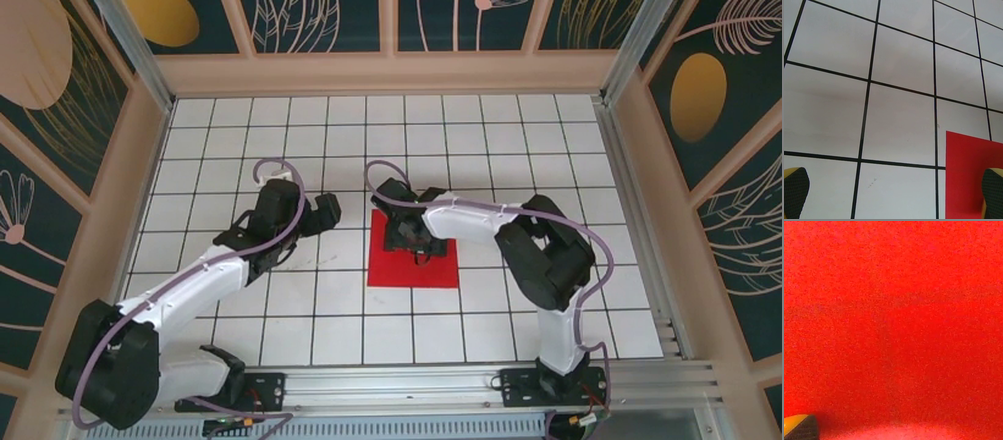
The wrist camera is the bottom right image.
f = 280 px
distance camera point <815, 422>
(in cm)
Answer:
Roughly 9.5 cm
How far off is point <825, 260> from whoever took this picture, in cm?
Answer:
Roughly 8.1 cm
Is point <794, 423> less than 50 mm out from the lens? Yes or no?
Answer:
No
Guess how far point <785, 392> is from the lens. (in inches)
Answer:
Roughly 3.7 in
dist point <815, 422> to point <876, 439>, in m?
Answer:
Roughly 0.021 m
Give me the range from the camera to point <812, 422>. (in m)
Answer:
Roughly 0.093 m
